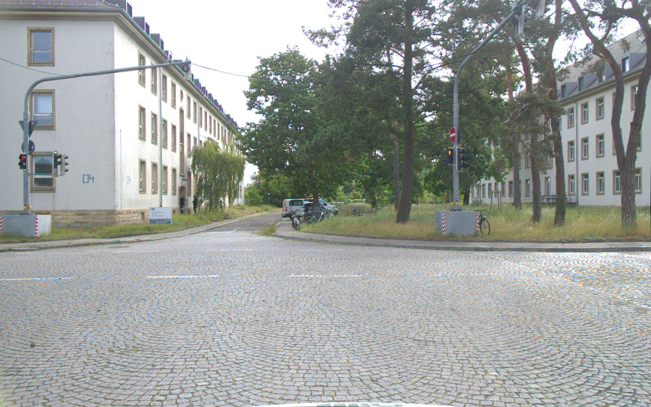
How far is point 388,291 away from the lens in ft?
31.0

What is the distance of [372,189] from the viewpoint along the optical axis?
204 ft

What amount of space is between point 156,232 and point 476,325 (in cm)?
2460

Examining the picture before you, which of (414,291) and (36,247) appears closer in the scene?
(414,291)

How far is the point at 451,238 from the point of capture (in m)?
20.9

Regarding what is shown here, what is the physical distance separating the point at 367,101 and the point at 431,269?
14.6 m

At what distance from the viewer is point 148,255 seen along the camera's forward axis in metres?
15.7

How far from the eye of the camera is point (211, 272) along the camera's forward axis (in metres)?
11.8

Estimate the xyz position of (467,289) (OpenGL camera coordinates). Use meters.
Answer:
(2.42, -1.50, -9.70)

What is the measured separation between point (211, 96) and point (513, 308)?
2550 inches

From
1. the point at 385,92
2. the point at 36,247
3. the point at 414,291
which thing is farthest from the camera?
the point at 385,92

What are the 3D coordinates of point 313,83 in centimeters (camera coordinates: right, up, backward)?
(-131, 837, -4133)

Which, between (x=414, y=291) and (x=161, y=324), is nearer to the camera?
(x=161, y=324)

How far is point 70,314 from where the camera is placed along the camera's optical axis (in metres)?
7.63

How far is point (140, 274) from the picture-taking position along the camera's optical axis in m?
11.6

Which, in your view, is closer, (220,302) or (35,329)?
(35,329)

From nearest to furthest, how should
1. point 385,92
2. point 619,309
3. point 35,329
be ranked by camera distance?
point 35,329
point 619,309
point 385,92

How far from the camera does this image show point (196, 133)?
5548cm

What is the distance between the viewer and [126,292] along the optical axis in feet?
30.7

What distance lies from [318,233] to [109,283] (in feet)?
49.3

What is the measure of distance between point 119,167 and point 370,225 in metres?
15.9

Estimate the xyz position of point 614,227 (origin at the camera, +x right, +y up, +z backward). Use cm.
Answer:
(1081, -100, -2082)

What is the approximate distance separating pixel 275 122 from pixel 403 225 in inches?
621
